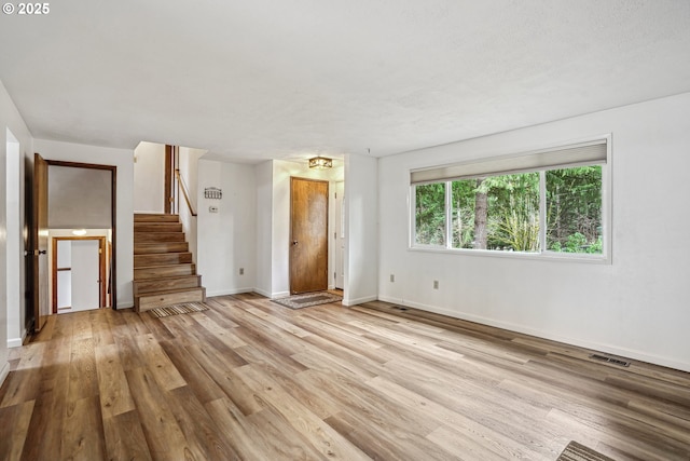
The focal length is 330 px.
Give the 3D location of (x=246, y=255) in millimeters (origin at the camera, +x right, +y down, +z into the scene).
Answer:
(-1849, 465, 6176)

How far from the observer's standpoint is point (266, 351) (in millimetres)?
3266

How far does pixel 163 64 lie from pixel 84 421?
2.41 metres

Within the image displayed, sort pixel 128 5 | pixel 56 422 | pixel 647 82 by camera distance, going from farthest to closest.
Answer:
pixel 647 82 > pixel 56 422 > pixel 128 5

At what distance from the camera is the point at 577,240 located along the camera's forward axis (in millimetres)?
3488

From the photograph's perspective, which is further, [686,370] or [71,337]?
[71,337]

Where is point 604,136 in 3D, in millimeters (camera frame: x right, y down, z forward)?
(2519, -911, 3201)

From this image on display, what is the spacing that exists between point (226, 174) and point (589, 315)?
18.4ft

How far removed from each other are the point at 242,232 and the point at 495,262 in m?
4.31

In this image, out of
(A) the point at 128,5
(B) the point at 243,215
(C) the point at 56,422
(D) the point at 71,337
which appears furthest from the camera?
(B) the point at 243,215

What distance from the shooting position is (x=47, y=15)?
1.79 metres

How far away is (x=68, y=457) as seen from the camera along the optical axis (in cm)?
175

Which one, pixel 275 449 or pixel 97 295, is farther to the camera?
pixel 97 295

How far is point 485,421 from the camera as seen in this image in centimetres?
211

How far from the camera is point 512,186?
4.00 m

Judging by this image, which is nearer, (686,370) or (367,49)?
(367,49)

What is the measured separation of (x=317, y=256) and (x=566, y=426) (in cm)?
468

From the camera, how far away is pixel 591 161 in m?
3.34

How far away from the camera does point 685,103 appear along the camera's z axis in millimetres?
2809

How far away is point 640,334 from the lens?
9.96 ft

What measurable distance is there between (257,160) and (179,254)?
2.17 metres

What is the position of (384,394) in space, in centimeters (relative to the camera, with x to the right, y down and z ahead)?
(29, 121, 244)

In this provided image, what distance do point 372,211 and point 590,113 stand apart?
3067 mm
